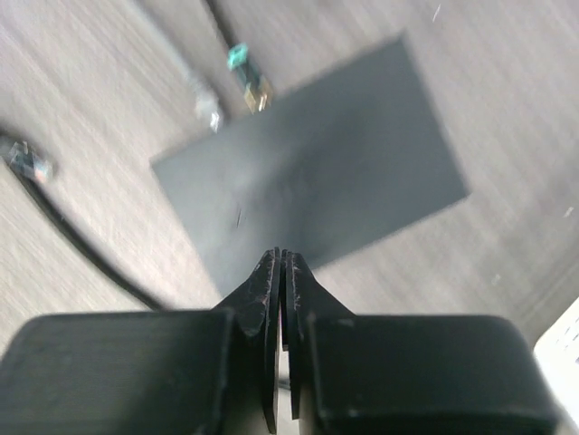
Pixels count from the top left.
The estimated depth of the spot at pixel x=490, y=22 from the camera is 21.4 cm.
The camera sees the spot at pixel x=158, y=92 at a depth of 21.6 cm.
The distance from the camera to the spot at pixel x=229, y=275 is 20.8 cm.
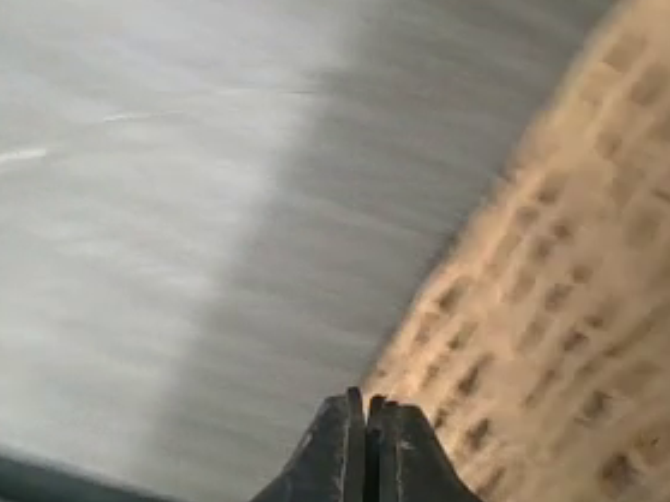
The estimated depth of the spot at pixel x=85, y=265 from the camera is 24.9 cm.
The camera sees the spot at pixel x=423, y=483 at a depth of 10.0 cm.
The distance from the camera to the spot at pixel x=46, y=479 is 29.2 cm.
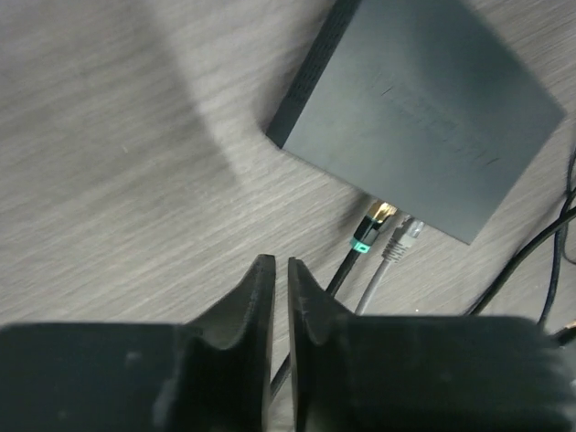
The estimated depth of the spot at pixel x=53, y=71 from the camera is 14.0 cm.
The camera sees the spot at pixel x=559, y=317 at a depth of 39.5 cm.
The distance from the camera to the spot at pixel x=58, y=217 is 16.5 cm.
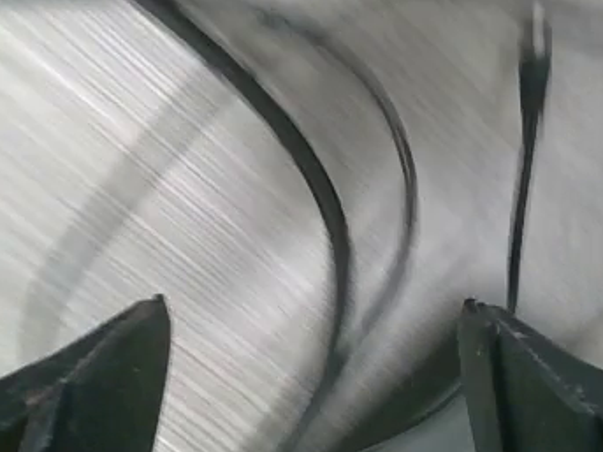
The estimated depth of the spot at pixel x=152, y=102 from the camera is 21.5 cm.
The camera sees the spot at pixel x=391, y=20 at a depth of 20.0 cm.
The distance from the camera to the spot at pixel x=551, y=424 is 9.3 cm.
